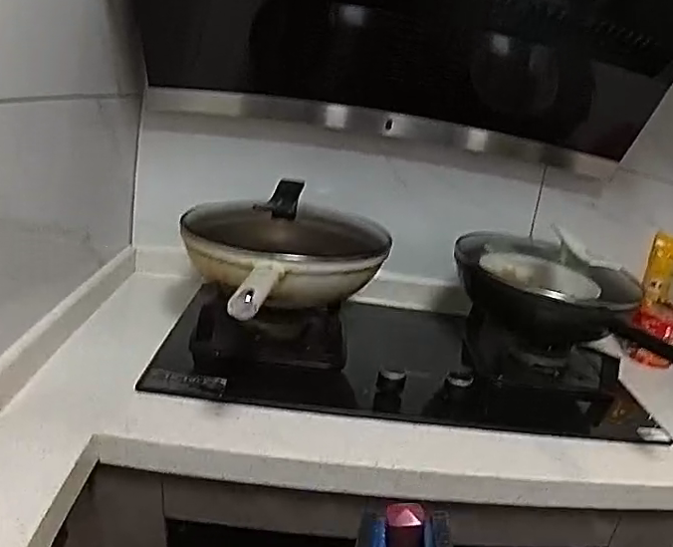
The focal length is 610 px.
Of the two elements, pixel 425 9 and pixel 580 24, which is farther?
pixel 425 9

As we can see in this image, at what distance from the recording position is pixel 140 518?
2.279 feet

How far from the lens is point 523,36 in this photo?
926mm

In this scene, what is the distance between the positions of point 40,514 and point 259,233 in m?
0.495

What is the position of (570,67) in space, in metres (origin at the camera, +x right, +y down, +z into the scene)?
(0.385, -0.363, 0.951)

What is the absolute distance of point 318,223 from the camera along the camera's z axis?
35.88 inches

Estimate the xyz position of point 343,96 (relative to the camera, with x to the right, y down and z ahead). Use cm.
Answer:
(0.8, -31.3, 105.1)

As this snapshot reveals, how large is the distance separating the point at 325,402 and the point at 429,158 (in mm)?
575

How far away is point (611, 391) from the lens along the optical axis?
89.5 centimetres

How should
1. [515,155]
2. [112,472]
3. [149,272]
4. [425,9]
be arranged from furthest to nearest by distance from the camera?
[149,272] > [515,155] > [425,9] > [112,472]

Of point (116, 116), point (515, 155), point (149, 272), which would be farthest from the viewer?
point (149, 272)

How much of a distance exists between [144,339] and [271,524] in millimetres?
362

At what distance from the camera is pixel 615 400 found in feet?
2.907

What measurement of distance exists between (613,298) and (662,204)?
1.529ft

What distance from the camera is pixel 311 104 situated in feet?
3.499

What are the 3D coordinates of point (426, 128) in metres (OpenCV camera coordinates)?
(0.157, -0.265, 1.078)

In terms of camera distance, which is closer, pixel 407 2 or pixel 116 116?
pixel 407 2

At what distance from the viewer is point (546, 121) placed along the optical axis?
1.041 meters

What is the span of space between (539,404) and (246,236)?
48.8cm

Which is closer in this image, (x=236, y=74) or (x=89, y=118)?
(x=89, y=118)

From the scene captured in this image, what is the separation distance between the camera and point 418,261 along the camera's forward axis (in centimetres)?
121.5

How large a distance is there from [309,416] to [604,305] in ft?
1.458

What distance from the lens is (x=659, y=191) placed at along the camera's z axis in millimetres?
1169
